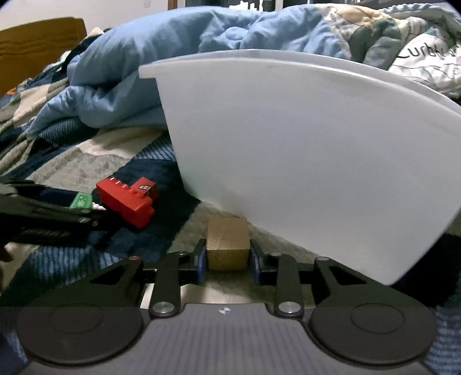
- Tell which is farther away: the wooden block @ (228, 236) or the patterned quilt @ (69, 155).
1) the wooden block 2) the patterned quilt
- 2) the patterned quilt
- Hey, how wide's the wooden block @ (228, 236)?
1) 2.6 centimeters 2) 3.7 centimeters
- 1) 2.6 centimeters
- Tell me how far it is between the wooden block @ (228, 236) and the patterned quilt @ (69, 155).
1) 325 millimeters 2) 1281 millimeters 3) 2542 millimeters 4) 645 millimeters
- 1) 325 millimeters
